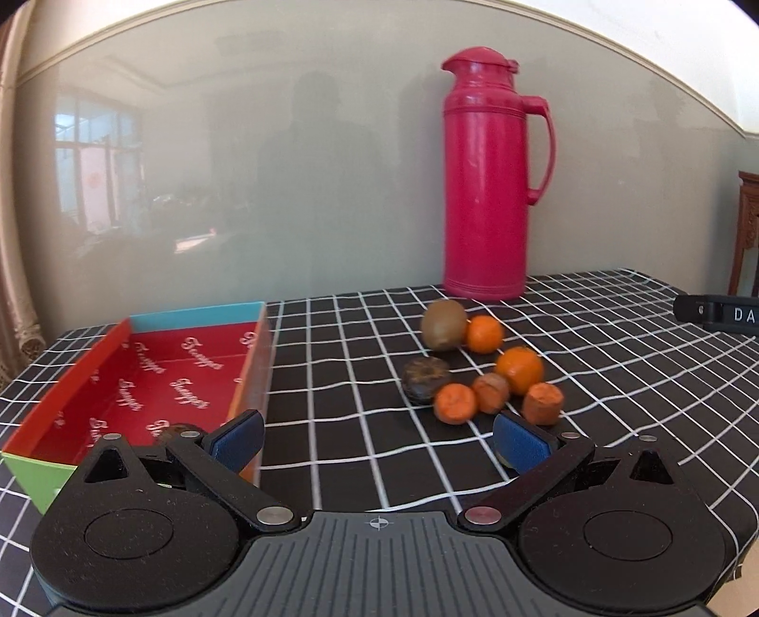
If the small round tan-green fruit at (444, 320) and the orange at (486, 332) were both measured, the longer would be the small round tan-green fruit.
Seen from the camera, the offset of the dark wrinkled fruit at (425, 376) from the orange at (486, 332) is 7 cm left, 3 cm down and 6 cm back.
For the small round tan-green fruit at (444, 320) to end up where the orange at (486, 332) is, the camera-frame move is 4 cm right, 1 cm down and 1 cm back.
